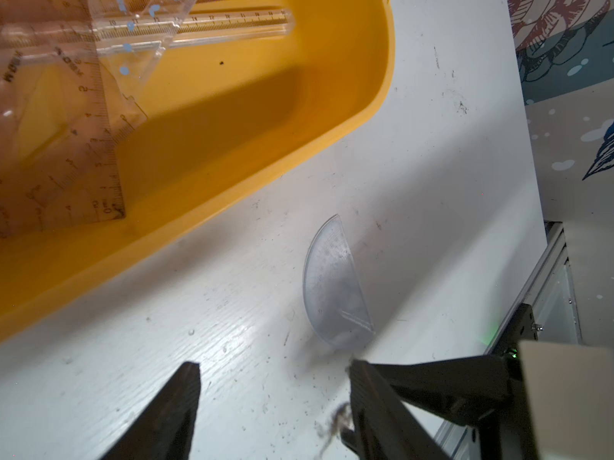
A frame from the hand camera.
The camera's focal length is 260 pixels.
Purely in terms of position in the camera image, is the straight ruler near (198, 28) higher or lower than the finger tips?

Higher.

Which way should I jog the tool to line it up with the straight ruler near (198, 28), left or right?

Left.

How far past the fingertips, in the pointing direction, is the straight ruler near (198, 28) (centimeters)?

Approx. 11.4 cm.

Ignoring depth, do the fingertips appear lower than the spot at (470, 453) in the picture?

No.

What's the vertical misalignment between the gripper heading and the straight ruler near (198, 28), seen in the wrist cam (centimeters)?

Up: 11.5 cm.

